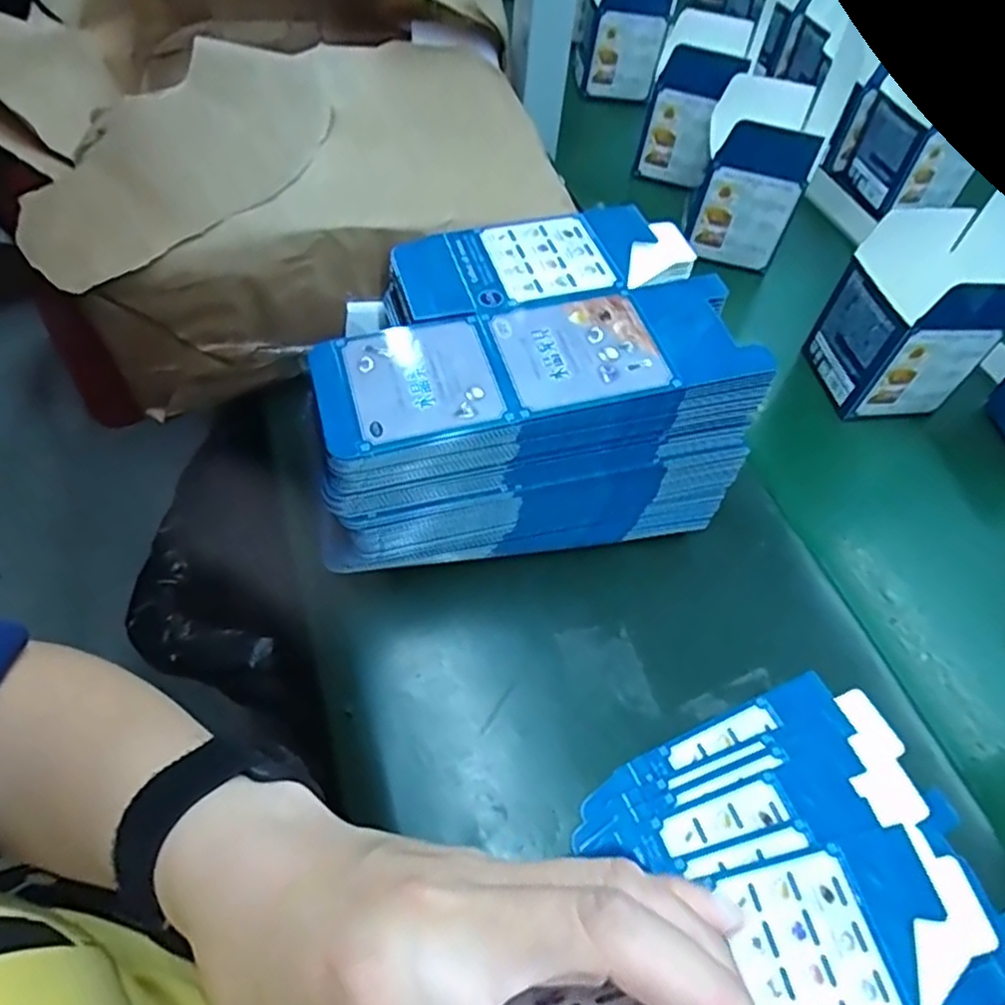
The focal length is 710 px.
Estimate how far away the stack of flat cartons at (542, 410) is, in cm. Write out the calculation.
Opposite edges: (308, 370), (776, 370)
Real size ≈ 29.4 cm
Apparent size = 776 - 308 = 468 px
Depth = focal length * real size / apparent size = 710 * 29.4 / 468 = 44.6 cm
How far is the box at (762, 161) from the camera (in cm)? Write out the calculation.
Opposite edges: (782, 79), (735, 267)
Real size ≈ 16.8 cm
Apparent size = sqrt((782 - 735)^2 + (267 - 79)^2) = 194 px
Depth = focal length * real size / apparent size = 710 * 16.8 / 194 = 61.5 cm
